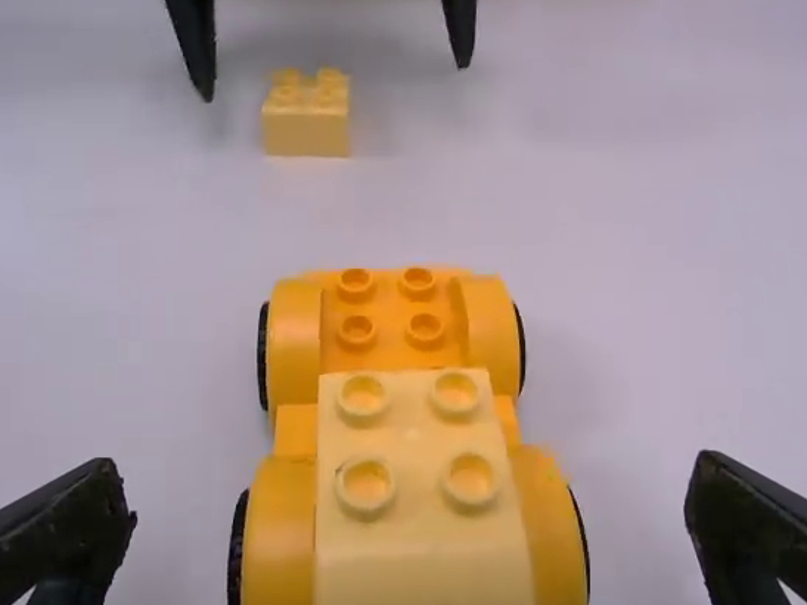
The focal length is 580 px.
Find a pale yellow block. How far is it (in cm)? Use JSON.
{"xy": [419, 515], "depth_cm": 8.8}
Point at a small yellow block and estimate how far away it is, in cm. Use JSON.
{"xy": [304, 112], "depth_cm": 21.9}
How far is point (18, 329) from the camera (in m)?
0.160
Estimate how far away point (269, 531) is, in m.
0.091
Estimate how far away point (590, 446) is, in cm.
14.3
